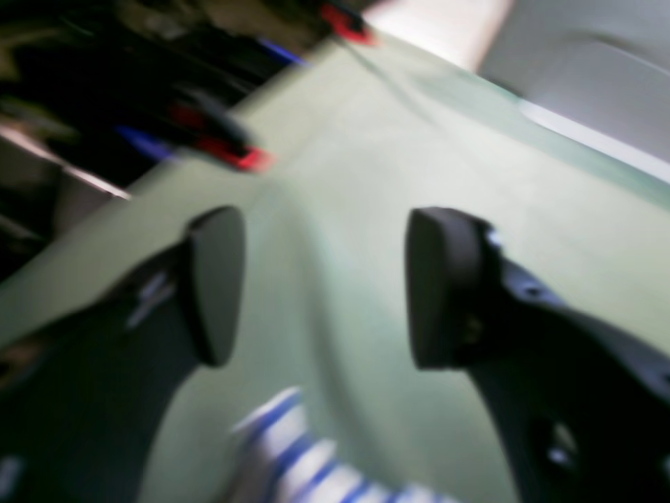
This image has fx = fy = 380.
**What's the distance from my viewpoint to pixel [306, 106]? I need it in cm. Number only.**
45

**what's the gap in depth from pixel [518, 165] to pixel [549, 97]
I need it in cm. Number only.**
11

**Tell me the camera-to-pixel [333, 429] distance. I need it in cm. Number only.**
23

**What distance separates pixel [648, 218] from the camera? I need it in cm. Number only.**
47

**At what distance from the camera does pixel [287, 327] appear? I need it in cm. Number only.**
26

